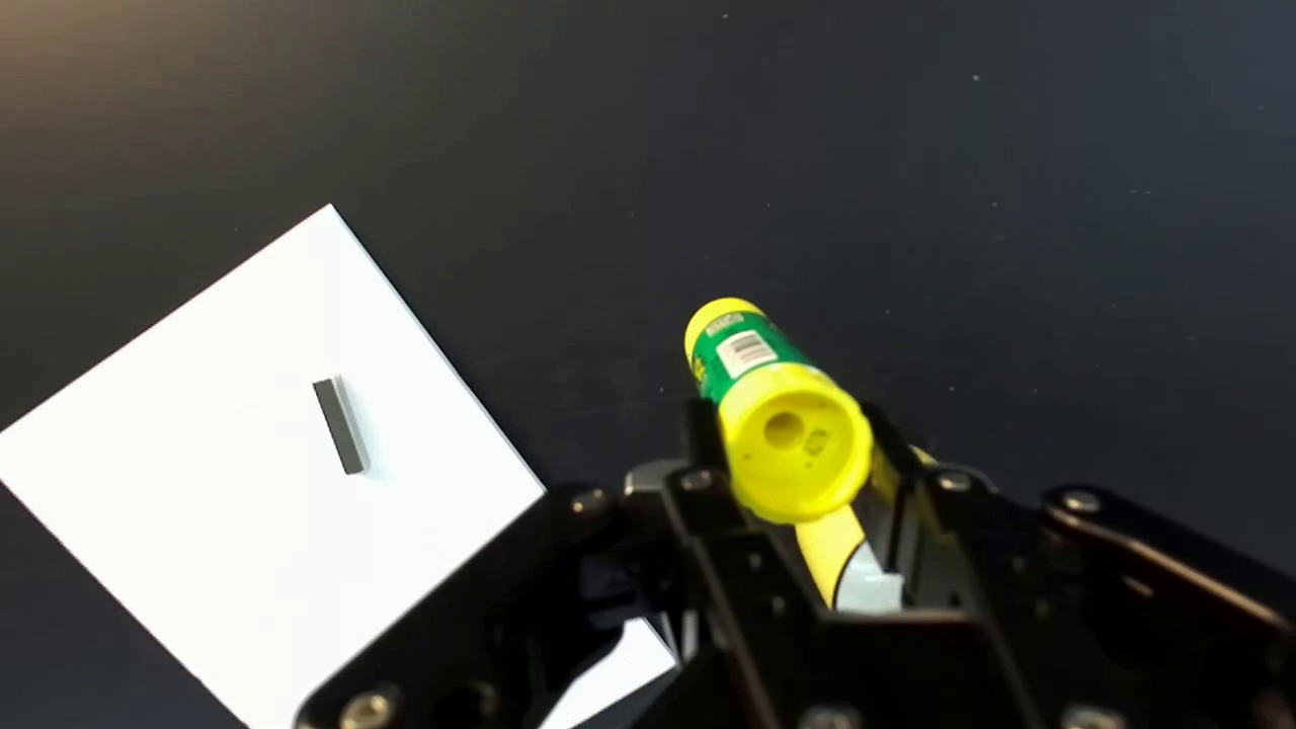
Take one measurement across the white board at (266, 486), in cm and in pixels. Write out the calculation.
True size: about 21.7 cm
Edges: (118, 599), (442, 355)
Size in the image = sqrt((442 - 118)^2 + (599 - 355)^2) = 406 px
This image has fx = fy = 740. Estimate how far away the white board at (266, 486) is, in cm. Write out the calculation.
Distance from the camera = focal length * true size / size in the image = 740 * 21.7 / 406 = 39.6 cm
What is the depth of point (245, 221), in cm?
34.2
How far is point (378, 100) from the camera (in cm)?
33.2
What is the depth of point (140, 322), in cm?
35.1
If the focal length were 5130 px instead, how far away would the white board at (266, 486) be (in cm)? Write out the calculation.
Distance from the camera = focal length * true size / size in the image = 5130 * 21.7 / 406 = 274.2 cm
